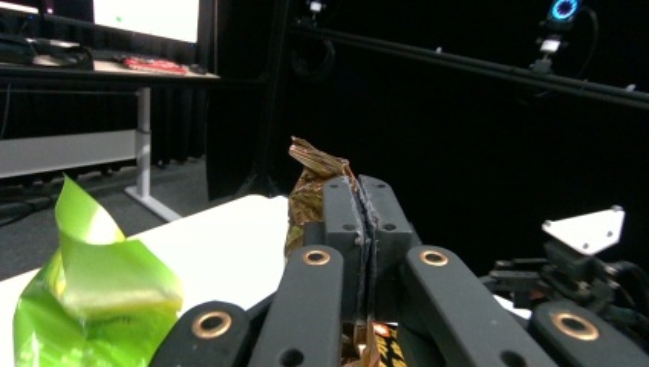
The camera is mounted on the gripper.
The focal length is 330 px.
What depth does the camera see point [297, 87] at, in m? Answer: ~1.624 m
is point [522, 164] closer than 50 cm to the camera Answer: No
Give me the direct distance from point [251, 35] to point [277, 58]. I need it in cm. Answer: ~16.4 cm
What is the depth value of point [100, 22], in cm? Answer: ~137.3 cm
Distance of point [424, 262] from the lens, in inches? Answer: ~2.8 in
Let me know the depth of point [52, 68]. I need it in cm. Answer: ~89.9 cm
